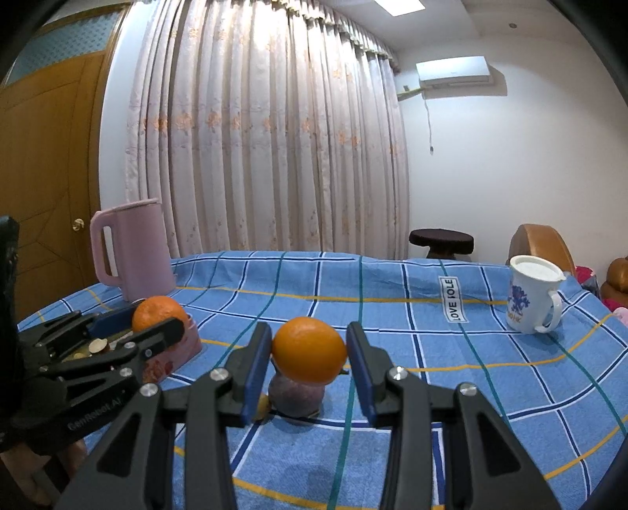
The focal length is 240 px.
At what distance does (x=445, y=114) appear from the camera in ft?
5.875

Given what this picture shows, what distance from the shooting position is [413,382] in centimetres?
6.9

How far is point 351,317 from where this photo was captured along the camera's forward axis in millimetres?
351

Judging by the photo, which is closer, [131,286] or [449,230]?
[131,286]

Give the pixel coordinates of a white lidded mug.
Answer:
[534, 294]

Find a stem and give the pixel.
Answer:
[345, 372]

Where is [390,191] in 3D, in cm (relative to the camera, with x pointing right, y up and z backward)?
(80.2, 73.9, -212.6)

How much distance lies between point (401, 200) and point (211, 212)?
1.908m

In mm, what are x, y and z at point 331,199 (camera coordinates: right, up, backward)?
(170, 481, -1621)

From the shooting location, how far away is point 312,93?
132.9 centimetres

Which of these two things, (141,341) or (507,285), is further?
(507,285)

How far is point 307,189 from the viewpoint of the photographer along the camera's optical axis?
1450 mm

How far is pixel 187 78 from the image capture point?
0.806 meters

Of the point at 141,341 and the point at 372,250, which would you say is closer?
the point at 141,341

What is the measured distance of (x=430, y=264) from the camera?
0.387 metres

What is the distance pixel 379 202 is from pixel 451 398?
218.0 cm

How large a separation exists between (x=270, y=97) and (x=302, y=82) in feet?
0.823

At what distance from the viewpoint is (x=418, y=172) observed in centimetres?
222.2

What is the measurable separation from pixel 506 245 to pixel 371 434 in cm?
252.4
